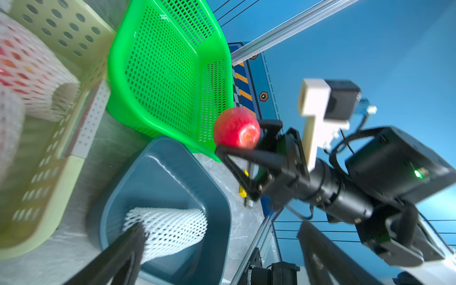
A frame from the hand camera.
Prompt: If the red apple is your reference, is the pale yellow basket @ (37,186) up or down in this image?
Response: Down

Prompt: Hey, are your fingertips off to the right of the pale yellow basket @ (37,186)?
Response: Yes

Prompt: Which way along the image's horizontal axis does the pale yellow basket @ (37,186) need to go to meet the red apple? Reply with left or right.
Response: Right

